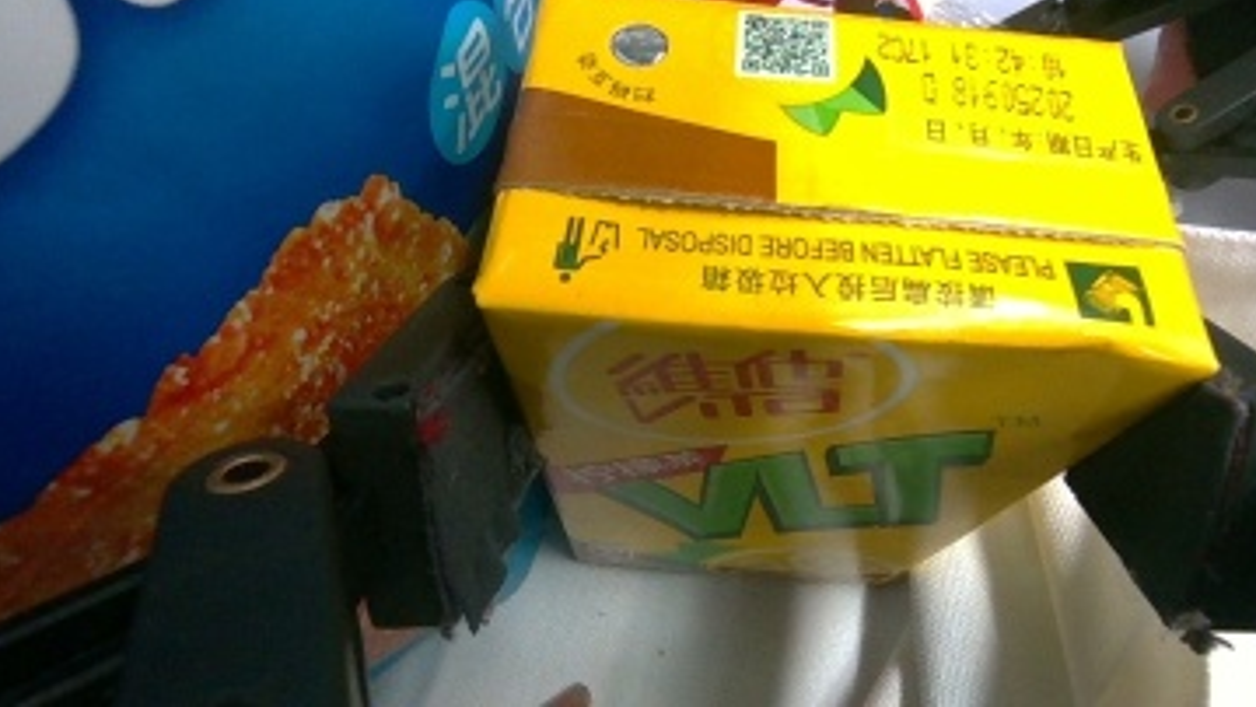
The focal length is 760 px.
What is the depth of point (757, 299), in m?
0.061
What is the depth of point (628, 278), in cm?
6.1
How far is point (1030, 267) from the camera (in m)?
0.063
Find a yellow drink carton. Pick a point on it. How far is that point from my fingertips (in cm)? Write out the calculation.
Where the fingertips would meet: at (785, 338), depth: about 11.4 cm
Yellow drink carton: at (827, 278), depth: about 6.2 cm
Forward = object depth - fingertip depth = 6.2 - 11.4 = -5.2 cm
Right of the fingertips: about -0.1 cm
Down from the fingertips: about -0.8 cm
Total distance = sqrt(forward^2 + right^2 + down^2) = sqrt((-5.2)^2 + (-0.1)^2 + (-0.8)^2) = 5.3 cm
